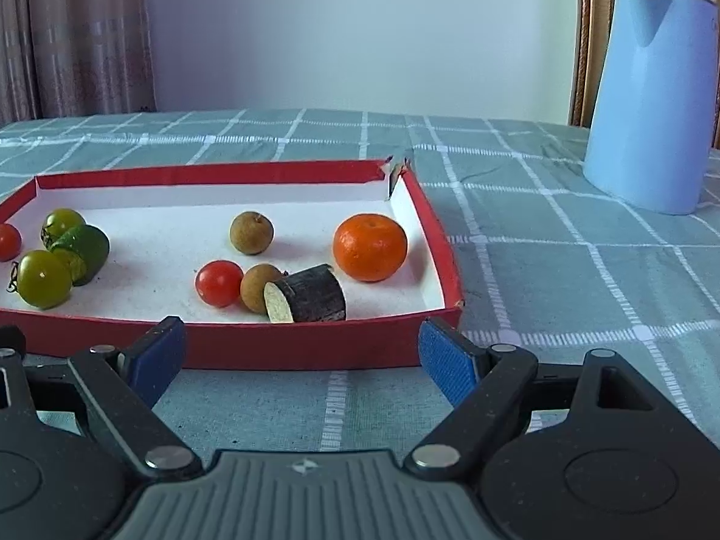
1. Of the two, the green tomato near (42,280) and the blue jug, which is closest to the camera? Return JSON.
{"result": "green tomato"}
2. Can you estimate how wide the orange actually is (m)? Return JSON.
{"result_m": 0.044}
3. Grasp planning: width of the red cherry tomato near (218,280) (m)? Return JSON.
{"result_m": 0.026}
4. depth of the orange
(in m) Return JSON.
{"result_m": 0.260}
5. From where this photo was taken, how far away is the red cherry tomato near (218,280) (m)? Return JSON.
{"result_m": 0.247}
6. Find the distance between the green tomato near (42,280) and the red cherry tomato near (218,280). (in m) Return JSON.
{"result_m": 0.107}
